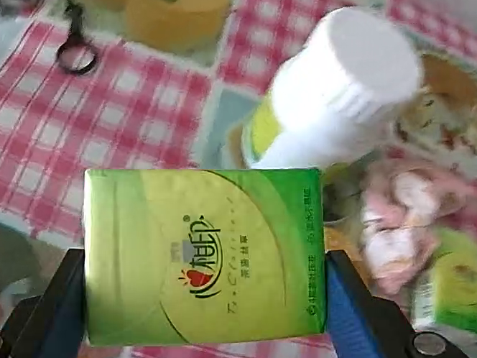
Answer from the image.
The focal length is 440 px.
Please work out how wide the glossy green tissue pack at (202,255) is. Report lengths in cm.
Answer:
6
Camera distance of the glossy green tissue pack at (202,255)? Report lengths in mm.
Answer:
104
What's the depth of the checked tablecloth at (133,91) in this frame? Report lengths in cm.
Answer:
25
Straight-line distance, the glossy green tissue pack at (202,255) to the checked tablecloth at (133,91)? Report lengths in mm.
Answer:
163
